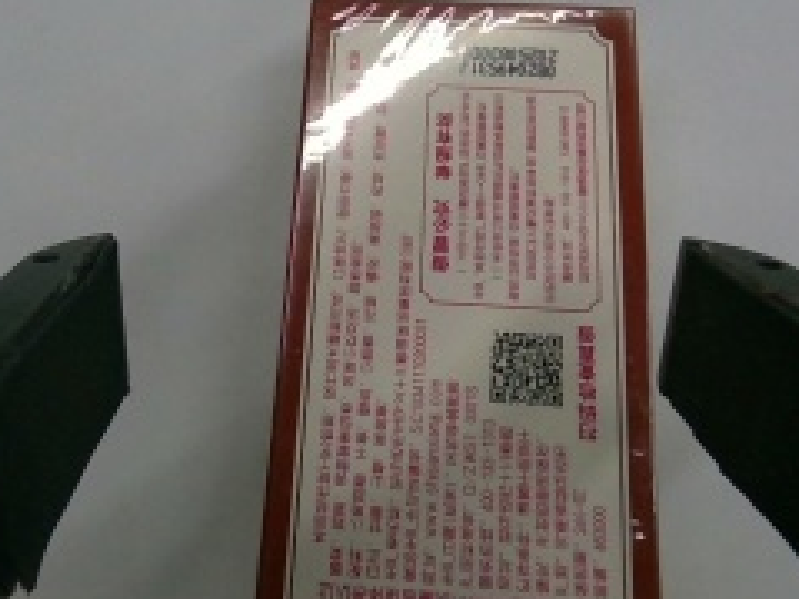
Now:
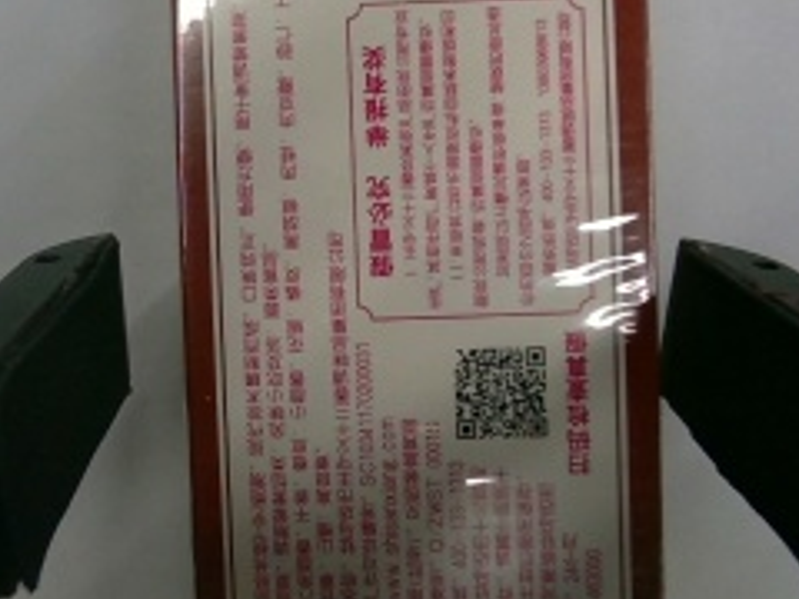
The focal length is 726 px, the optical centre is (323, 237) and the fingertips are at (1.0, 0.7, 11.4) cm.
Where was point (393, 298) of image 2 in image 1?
[447, 287]
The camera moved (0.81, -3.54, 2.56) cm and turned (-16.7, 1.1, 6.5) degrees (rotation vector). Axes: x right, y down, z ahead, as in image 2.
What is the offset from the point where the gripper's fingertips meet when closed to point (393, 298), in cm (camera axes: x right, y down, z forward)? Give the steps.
In image 1: (447, 287)
Lens distortion: small
With the camera's turn undone = (447, 287) rotated by (16.7, -1.1, -6.5) degrees = (428, 59)
Parallax in y = 59 - 298 = -239 px
Pixels from centre = 59 - 237 = -178 px
Depth = (focal length · move down - pixels from centre · move ahead) / parallax = (726 · (-3.54) - (-178) · 2.56) / (-239) = (-2570.04 - (-455.68)) / (-239) = -2114.36 / (-239) = 8.8 cm
Right of the camera = (x - centre x) · depth / focal length = (393 - 323) · 8.8 / 726 = 0.8 cm
Down from the camera = (y - centre y) · depth / focal length = (298 - 237) · 8.8 / 726 = 0.7 cm
Offset = (right, down, depth) - fingertips = (0.8, 0.7, 8.8) - (1.0, 0.7, 11.4) = (-0.2, 0.0, -2.6) cm
Would closing now pinch that exact spot? yes
